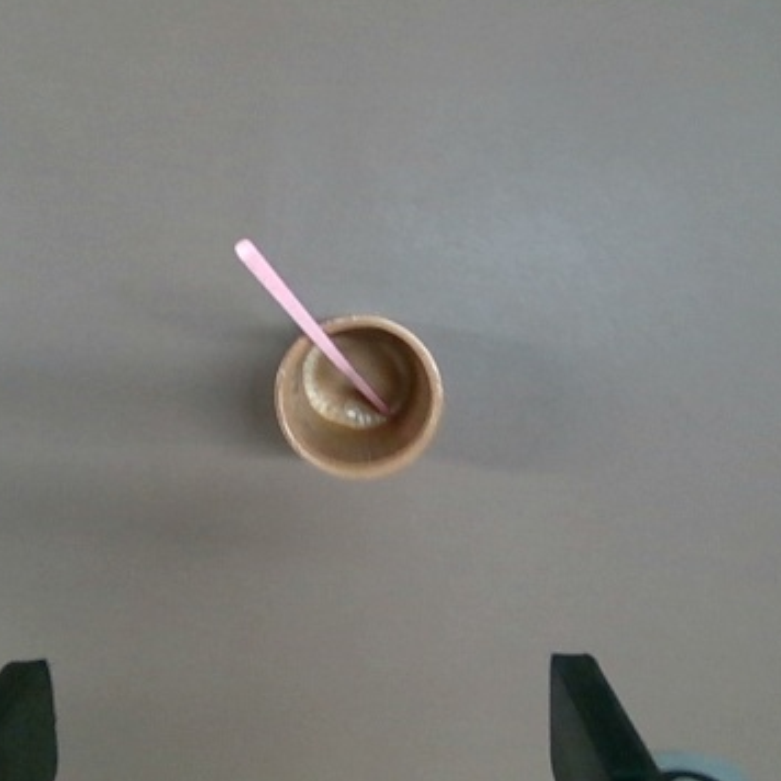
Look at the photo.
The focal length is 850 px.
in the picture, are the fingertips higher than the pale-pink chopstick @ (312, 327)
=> no
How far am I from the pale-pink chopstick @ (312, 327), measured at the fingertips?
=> 0.261 m
